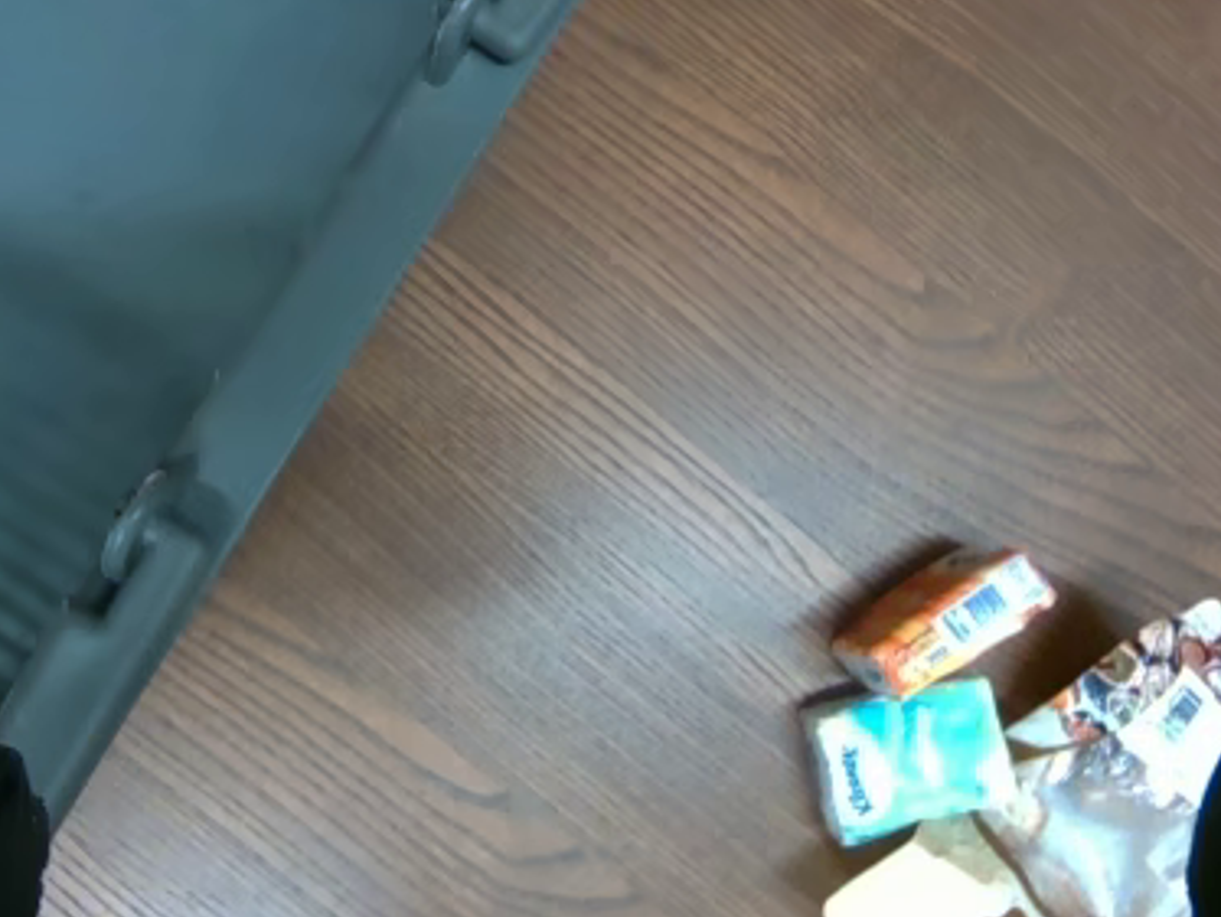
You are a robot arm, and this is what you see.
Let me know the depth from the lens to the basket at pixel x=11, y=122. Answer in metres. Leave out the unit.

0.407

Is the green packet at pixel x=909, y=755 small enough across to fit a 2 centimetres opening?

No

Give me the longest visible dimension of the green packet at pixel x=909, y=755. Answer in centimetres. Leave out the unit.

7.6

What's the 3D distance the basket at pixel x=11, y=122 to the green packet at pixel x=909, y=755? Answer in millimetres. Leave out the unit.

432

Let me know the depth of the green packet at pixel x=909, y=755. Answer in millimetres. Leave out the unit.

425

